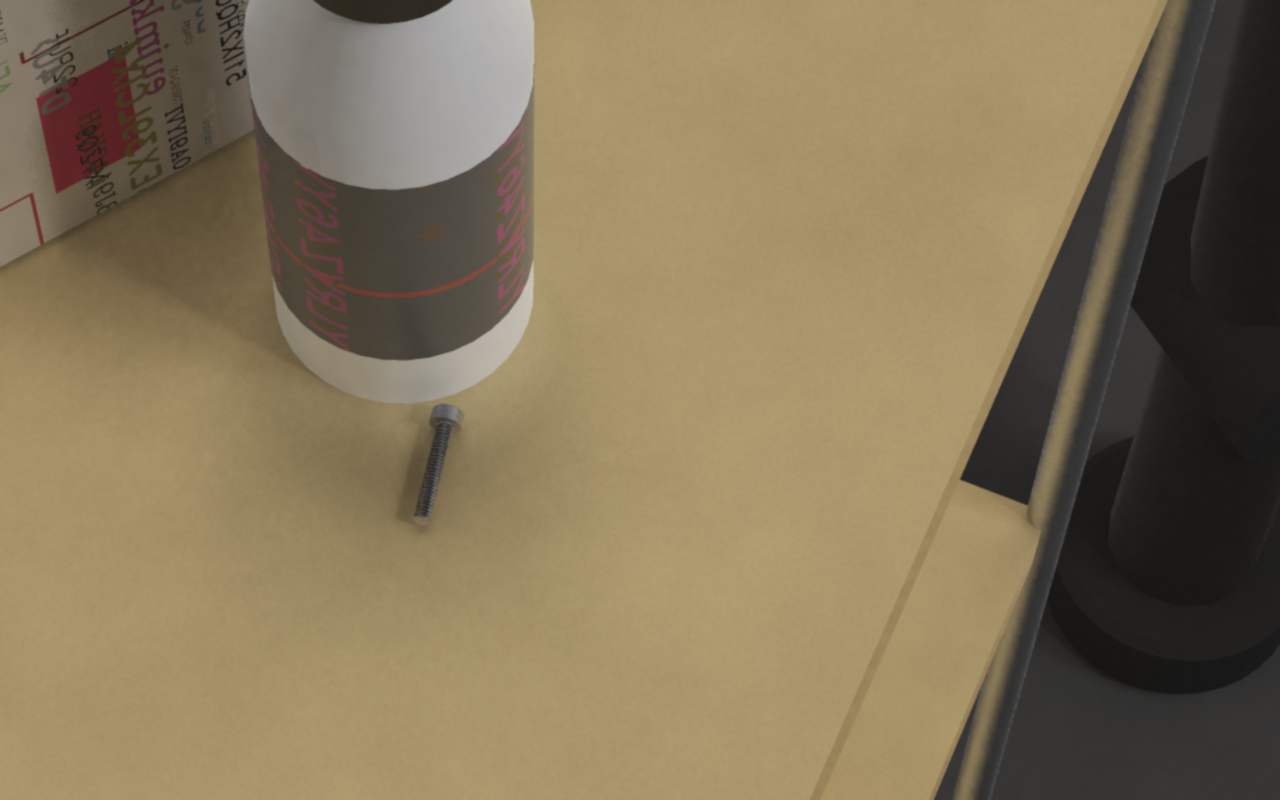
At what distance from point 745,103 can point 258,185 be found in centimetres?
9.0

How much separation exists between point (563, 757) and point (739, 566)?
0.152ft

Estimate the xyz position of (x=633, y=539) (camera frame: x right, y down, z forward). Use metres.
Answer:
(-0.001, 0.024, 0.612)

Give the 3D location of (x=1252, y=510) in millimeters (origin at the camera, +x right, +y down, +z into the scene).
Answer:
(200, 36, 1171)

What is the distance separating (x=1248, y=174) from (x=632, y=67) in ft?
1.259

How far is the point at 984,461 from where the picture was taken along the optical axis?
1293 millimetres

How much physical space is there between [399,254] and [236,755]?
8.7cm

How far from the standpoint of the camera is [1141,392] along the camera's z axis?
1309 millimetres

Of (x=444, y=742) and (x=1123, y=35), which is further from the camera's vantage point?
(x=1123, y=35)

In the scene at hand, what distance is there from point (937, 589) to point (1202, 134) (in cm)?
48.3

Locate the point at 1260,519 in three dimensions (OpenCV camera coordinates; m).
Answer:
(0.205, 0.039, 1.183)

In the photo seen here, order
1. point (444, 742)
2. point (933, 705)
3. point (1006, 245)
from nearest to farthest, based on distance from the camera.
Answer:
point (444, 742) → point (1006, 245) → point (933, 705)

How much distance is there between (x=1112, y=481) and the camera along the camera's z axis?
1251 millimetres

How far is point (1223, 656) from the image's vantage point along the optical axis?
122.3cm

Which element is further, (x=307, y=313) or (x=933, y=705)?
(x=933, y=705)

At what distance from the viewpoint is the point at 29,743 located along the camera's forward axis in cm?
59.0

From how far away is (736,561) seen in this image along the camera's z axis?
2.001ft

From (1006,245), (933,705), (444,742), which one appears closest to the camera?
(444,742)

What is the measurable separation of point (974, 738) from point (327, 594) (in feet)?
1.579

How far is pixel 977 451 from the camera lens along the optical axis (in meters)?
1.295

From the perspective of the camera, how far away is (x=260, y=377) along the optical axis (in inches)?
24.62

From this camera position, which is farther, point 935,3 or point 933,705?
point 933,705

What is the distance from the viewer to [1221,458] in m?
1.138
